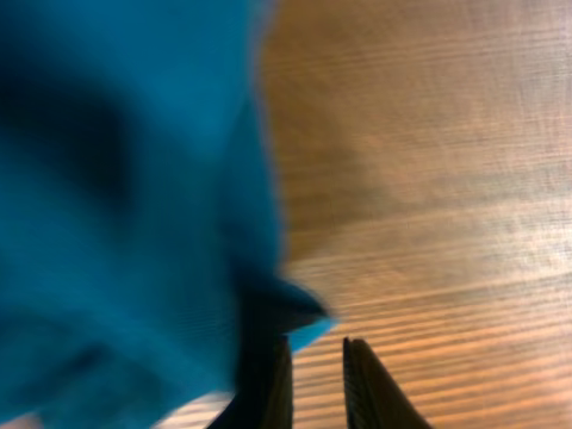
**Question:** Distance of the teal cloth at (113, 216) from the gripper fingertips? Give it in centimeters.
**Answer:** 9.9 cm

